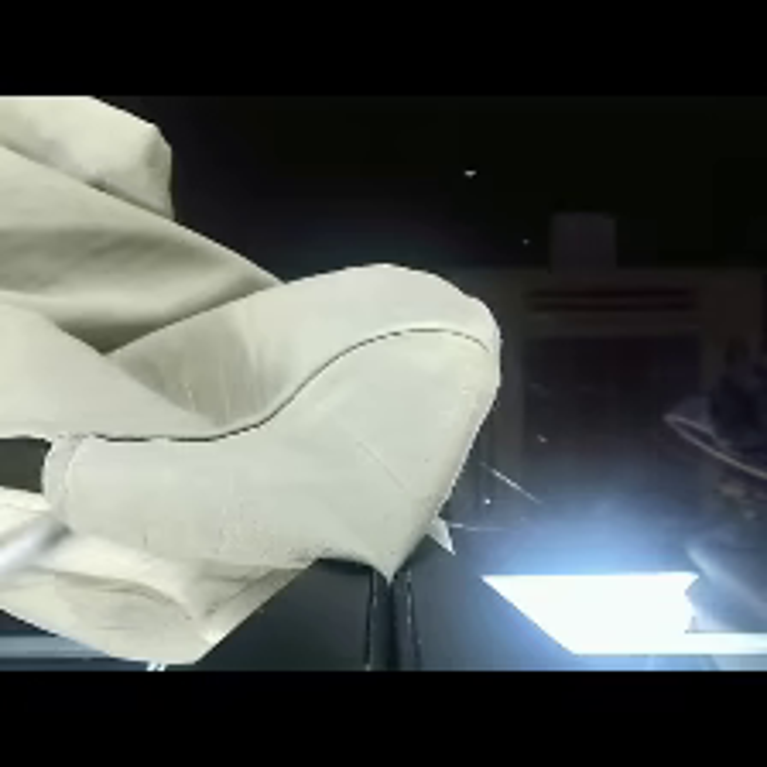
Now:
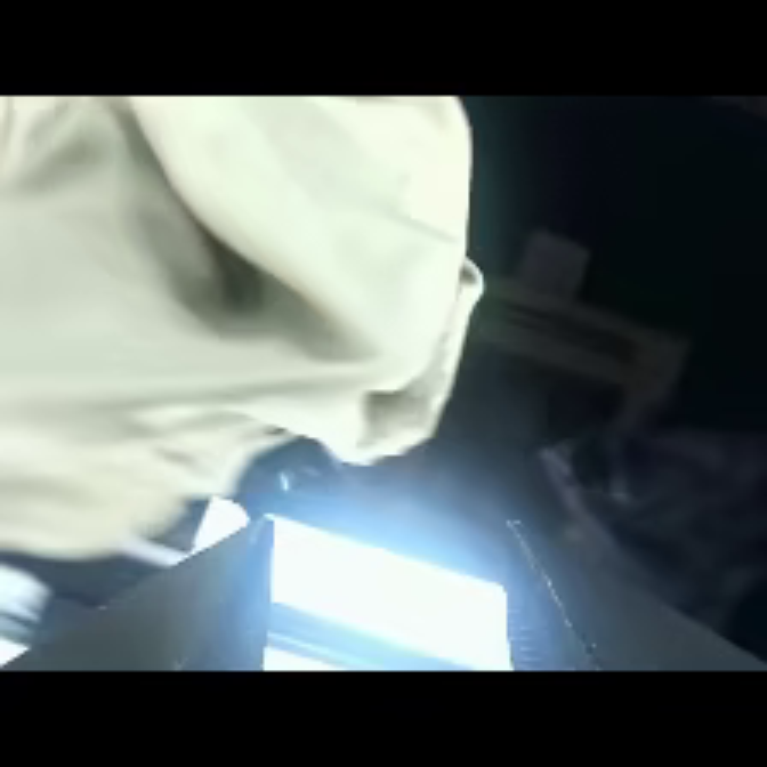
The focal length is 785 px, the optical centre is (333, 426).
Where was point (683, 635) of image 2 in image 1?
on the gripper
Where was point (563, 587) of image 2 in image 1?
on the gripper
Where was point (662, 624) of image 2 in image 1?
on the gripper
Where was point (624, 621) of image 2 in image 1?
on the gripper
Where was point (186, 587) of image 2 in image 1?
on the gripper
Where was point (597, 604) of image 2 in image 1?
on the gripper
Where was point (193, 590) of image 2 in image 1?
on the gripper
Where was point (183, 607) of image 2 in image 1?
on the gripper
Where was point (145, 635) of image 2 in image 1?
on the gripper
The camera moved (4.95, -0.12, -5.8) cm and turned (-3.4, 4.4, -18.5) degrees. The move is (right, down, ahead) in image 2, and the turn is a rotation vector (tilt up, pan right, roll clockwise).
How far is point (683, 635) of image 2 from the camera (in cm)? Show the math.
Same point in image 1: it moves with the camera, so can't triangulate
Estimated depth ≈ 11.5 cm
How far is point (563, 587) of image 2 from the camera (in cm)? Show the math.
Same point in image 1: it moves with the camera, so can't triangulate
Estimated depth ≈ 14.1 cm
